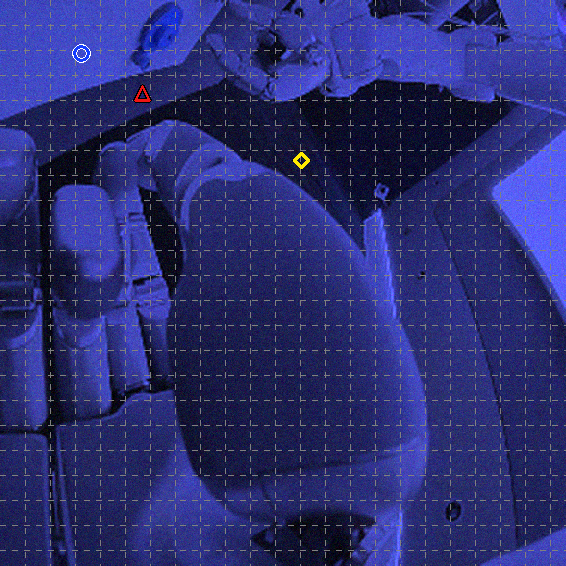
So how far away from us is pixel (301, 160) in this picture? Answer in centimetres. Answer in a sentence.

In camera coordinates, pixel (301, 160) has a depth of 218.8 cm.

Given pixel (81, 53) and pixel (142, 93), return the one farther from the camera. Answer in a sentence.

As for pixel (81, 53) and pixel (142, 93), the farther away is pixel (142, 93).

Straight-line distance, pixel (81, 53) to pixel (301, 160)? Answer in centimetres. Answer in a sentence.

From pixel (81, 53) to pixel (301, 160) it is 213.5 cm.

